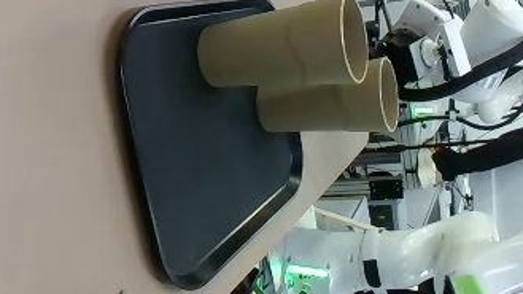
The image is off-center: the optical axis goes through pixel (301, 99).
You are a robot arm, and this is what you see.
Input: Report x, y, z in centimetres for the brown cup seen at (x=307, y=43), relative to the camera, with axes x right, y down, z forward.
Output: (0.7, -4.8, 52.0)
